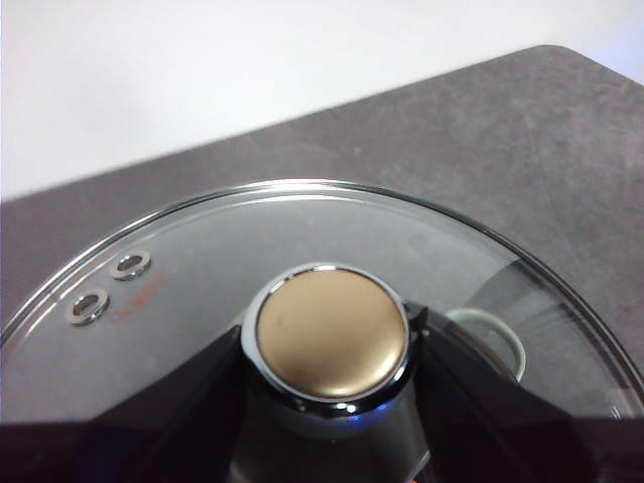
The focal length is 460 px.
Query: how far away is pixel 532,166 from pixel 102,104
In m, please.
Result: around 0.606 meters
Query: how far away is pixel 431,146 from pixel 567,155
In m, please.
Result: around 0.203 meters
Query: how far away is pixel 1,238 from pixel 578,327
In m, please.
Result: around 0.657 meters
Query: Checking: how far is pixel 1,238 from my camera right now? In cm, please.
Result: around 58.5 centimeters
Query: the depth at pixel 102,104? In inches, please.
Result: around 23.6 inches
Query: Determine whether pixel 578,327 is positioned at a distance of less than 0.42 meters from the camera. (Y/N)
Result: Y
